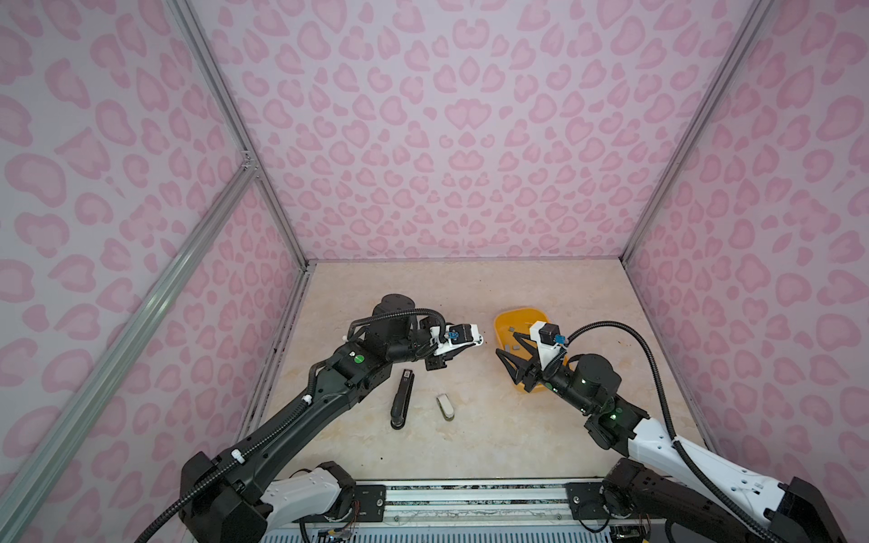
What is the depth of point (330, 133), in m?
0.919
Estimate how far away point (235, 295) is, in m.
0.907
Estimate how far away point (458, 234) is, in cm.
118.7
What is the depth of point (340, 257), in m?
1.264
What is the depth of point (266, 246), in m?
1.051
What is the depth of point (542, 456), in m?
0.814
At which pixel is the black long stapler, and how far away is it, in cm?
(402, 397), 86.8 cm
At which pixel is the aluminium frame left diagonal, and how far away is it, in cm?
(249, 170), 91.5 cm
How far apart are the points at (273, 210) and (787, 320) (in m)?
1.338
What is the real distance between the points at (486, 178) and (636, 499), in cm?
86.2
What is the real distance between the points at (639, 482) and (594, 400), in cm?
19.3
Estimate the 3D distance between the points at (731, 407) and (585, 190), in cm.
69.5
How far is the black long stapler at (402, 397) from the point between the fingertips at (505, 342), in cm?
32.0
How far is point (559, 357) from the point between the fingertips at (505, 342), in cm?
14.7
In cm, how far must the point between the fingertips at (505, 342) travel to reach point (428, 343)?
20.0
